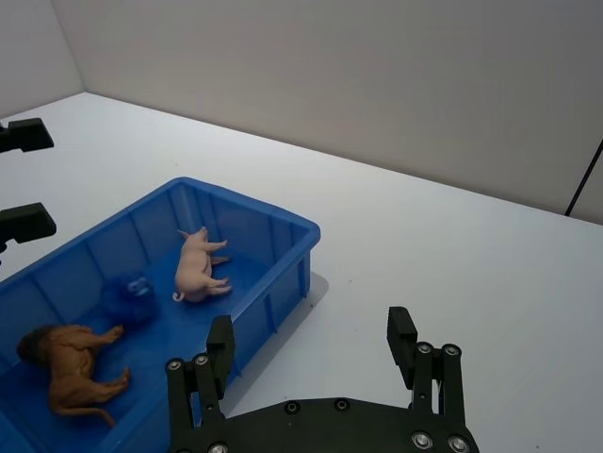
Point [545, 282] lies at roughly 35.3 cm from the camera.
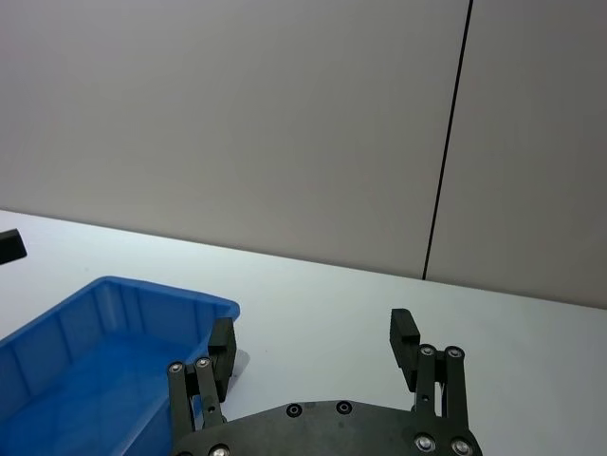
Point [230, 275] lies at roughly 57.6 cm from the camera.
